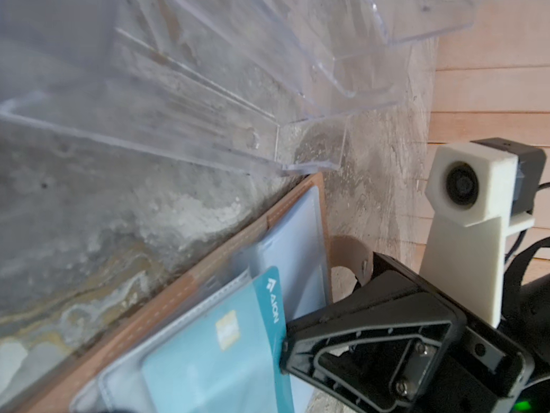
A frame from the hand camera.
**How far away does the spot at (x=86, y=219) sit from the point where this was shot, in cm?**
It's 8.7 centimetres away.

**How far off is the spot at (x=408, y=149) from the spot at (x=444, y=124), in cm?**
The distance is about 27.1 centimetres.

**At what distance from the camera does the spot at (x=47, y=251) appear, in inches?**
Roughly 3.2 inches.

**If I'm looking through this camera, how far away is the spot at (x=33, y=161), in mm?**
Close to 78 millimetres.

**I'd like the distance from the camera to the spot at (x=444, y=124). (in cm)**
Somewhere near 63.7 centimetres.

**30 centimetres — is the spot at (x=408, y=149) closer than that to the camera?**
no

